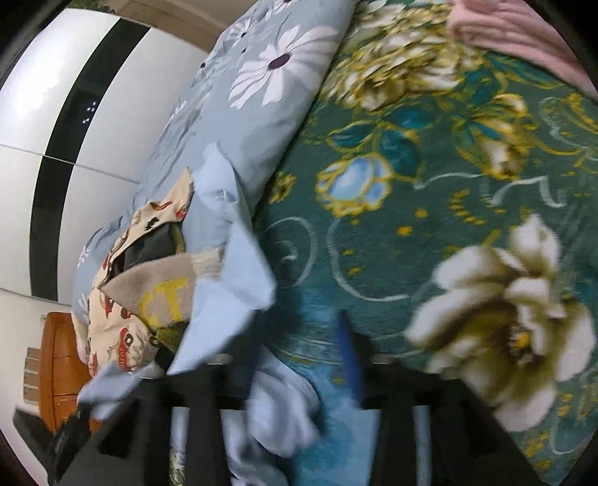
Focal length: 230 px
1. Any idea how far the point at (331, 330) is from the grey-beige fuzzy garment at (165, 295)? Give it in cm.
23.3 centimetres
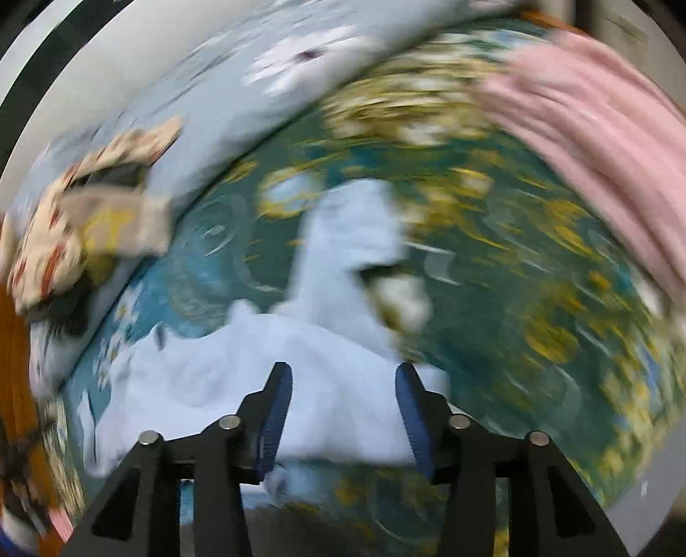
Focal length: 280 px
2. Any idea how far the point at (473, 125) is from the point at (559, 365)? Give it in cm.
25.0 centimetres
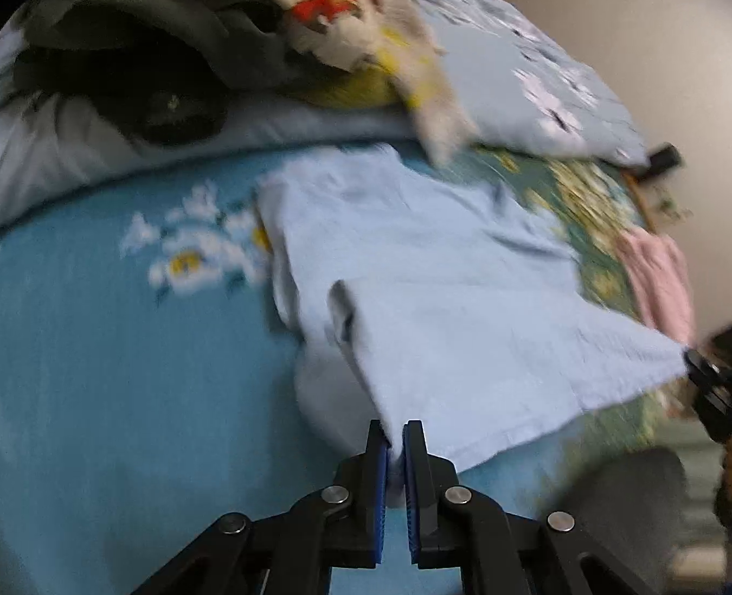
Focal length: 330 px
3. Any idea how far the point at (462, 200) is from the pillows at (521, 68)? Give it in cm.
38.1 centimetres
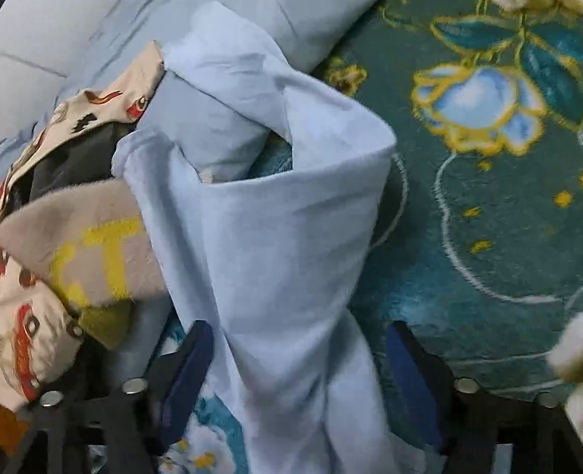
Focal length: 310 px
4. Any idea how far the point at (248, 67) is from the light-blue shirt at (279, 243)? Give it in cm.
15.1 centimetres
